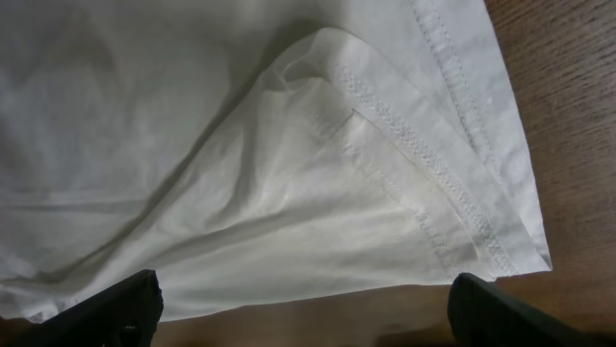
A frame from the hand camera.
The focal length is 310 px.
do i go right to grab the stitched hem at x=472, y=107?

Yes

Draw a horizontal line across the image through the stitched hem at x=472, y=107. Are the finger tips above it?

No

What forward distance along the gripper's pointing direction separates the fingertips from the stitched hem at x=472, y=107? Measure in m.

0.053 m

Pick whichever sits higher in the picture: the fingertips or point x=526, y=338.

The fingertips

